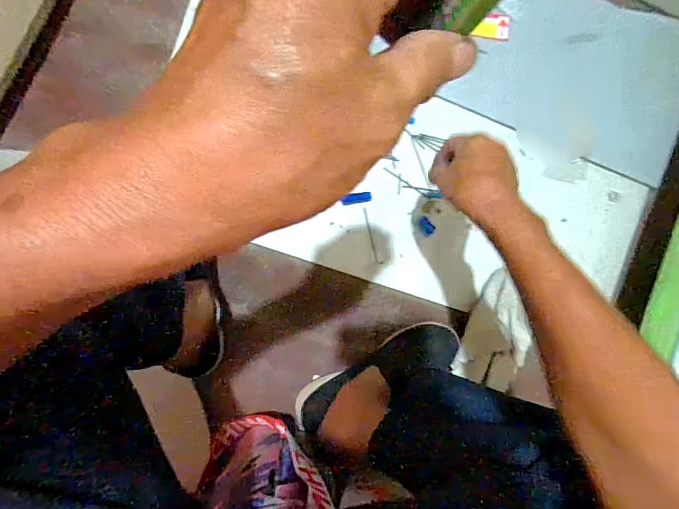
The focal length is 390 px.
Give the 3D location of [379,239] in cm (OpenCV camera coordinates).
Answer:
(6.5, -2.3, 62.2)

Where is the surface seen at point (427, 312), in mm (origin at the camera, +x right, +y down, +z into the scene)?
(143, 94, 627)

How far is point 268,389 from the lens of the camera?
60.3cm

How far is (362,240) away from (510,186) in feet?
0.981

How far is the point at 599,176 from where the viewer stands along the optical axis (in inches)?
25.16

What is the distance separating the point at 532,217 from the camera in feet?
1.081

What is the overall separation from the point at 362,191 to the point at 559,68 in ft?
1.243

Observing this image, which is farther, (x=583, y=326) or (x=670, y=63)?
(x=670, y=63)

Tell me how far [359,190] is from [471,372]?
0.328 metres

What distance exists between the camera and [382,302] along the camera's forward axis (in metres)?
0.628

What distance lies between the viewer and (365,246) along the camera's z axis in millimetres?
621

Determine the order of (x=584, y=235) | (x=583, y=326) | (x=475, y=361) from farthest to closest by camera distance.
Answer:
1. (x=584, y=235)
2. (x=475, y=361)
3. (x=583, y=326)

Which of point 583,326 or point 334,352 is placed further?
point 334,352

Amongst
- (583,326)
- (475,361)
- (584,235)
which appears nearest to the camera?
(583,326)

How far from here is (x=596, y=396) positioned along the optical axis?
255mm

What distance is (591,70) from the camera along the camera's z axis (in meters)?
0.607

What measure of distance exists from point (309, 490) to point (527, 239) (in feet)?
1.159

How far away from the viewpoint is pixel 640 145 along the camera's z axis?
63.5 cm

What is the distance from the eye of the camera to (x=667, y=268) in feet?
1.894

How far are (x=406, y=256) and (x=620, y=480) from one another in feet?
1.387

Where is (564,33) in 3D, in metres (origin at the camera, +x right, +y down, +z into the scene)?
(0.354, -0.346, 0.601)

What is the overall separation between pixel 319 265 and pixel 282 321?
103 millimetres
